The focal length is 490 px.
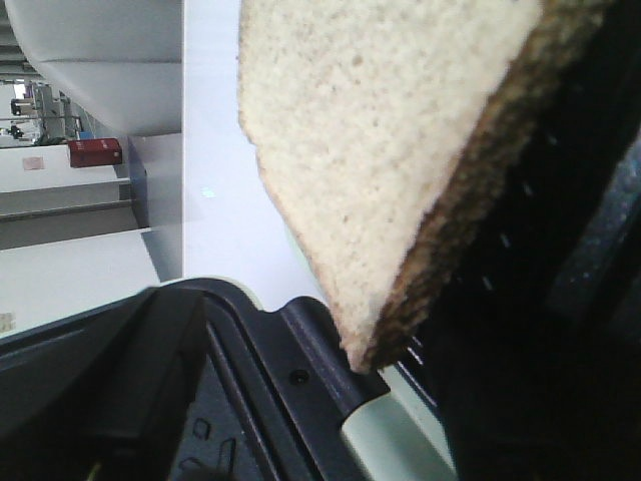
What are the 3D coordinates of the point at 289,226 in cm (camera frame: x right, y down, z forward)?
(-1.0, 0.3, 16.1)

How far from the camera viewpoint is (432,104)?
99 millimetres

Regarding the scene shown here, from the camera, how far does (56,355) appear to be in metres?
0.08

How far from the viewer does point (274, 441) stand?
0.14 meters

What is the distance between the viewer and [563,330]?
0.10m

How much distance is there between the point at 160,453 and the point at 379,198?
0.07 m

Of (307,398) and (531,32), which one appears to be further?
(307,398)

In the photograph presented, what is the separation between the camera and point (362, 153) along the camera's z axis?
0.397 feet

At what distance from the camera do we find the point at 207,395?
0.16m

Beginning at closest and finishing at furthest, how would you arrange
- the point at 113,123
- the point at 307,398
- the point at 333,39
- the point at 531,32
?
the point at 531,32, the point at 333,39, the point at 307,398, the point at 113,123

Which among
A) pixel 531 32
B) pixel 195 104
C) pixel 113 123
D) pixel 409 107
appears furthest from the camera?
pixel 113 123

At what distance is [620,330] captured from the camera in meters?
0.09

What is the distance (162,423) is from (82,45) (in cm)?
92.0

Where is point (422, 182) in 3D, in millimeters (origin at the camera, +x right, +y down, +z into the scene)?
(21, -7, 101)

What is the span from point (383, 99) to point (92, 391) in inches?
3.24

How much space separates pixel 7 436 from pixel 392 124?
0.289ft

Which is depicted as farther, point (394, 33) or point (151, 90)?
point (151, 90)

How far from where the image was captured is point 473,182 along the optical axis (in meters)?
0.10

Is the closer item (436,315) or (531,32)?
(531,32)

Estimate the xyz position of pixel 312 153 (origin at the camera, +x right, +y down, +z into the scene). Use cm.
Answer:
(-0.2, -1.9, 14.4)

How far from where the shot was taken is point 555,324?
0.343ft

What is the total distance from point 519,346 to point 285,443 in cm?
7.4

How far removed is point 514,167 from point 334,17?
0.208 ft
